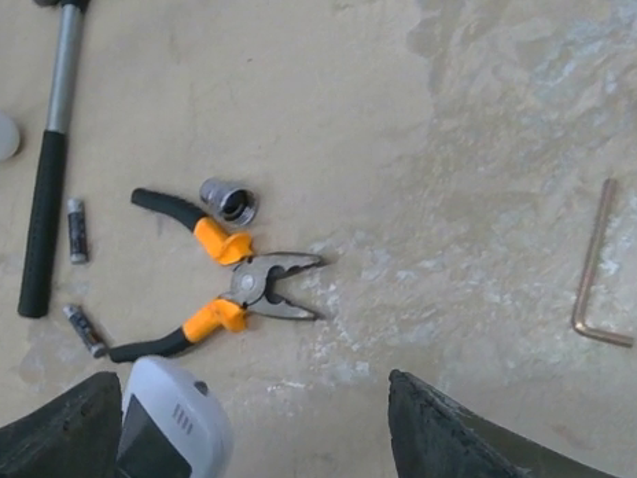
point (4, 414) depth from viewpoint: 39.4 centimetres
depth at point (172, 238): 34.4 centimetres
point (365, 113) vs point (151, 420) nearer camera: point (151, 420)
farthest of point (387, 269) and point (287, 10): point (287, 10)
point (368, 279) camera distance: 28.3 centimetres
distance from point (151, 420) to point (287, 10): 23.7 centimetres
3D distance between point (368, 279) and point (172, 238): 12.6 centimetres
